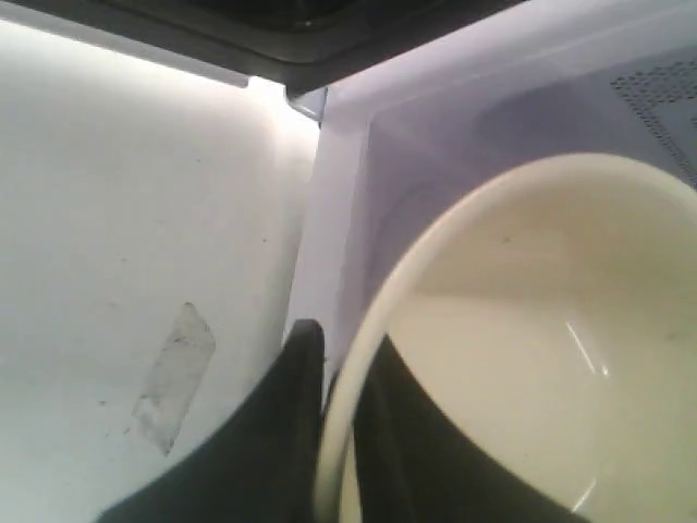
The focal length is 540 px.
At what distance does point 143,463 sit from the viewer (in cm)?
18.6

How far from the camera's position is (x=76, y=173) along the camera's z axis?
185 millimetres

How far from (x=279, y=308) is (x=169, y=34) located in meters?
0.12

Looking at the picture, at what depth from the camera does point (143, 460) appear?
0.611ft

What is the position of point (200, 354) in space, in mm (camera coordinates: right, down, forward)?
(-56, 44, 205)

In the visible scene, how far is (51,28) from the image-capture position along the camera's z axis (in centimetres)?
18.7

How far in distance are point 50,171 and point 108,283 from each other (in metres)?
0.04

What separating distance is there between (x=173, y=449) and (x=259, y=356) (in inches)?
1.82

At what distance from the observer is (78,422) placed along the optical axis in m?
0.17

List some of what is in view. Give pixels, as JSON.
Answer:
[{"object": "bowl", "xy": [523, 328]}]

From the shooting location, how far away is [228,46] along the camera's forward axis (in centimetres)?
22.6

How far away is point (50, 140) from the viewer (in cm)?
18.1

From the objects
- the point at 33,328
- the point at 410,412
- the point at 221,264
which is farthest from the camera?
the point at 221,264

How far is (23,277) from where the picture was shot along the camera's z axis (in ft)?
0.56

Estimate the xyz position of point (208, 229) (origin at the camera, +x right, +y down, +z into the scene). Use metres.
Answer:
(-0.055, -0.004, 0.215)

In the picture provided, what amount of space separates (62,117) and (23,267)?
0.05m

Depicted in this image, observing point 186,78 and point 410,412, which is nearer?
point 410,412
